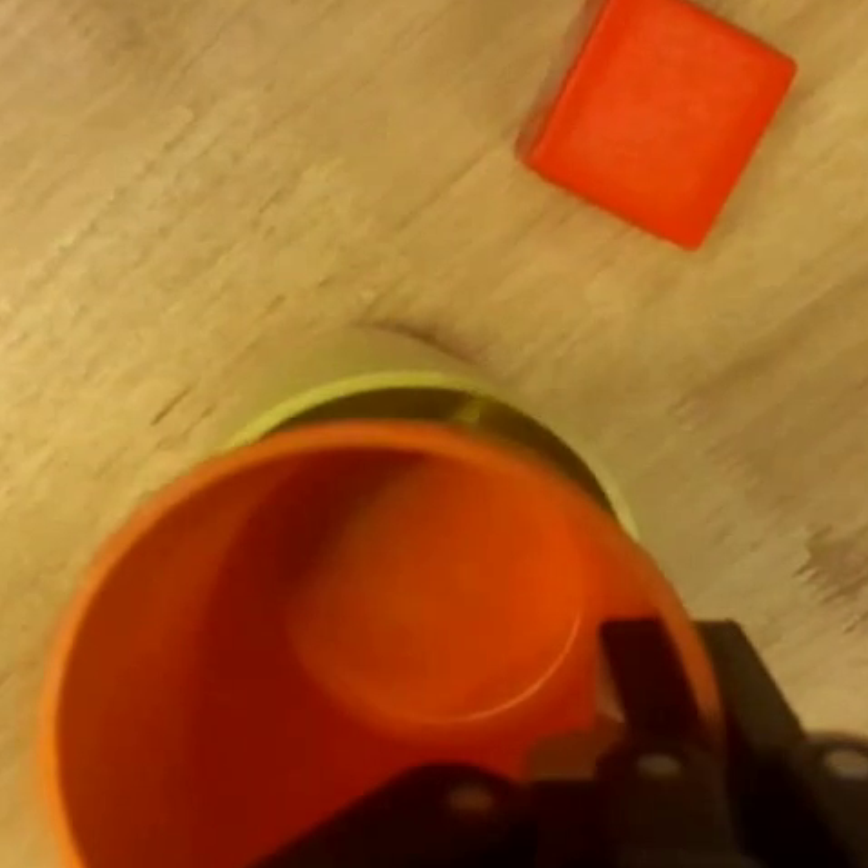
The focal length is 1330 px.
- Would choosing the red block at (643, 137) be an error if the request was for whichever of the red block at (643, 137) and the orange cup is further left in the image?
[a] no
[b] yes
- [b] yes
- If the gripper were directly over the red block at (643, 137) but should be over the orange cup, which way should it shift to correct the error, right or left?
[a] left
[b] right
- [a] left
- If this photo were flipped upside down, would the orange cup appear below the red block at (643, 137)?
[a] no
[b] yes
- [a] no
